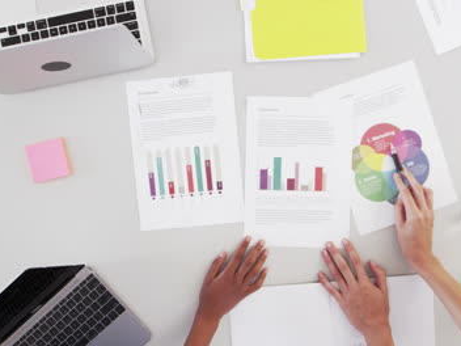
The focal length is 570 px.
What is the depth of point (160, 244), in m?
1.100
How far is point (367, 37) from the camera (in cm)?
110.3
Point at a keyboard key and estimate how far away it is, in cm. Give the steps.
Pixel: (71, 17)
Edge pixels: (49, 22), (93, 13)
Apparent span = √((93 - 49)² + (22 - 13)²) = 45 px
Physical span ≈ 8.2 cm
Depth = focal length × physical span / apparent span = 570 × 8.2 / 45 = 103.9 cm
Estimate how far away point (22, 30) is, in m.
1.029
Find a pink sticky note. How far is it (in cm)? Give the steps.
Pixel: (49, 160)
Edge pixels: (43, 181), (53, 139)
Apparent span = √((53 - 43)² + (181 - 139)²) = 43 px
Physical span ≈ 8.1 cm
Depth = focal length × physical span / apparent span = 570 × 8.1 / 43 = 107.4 cm
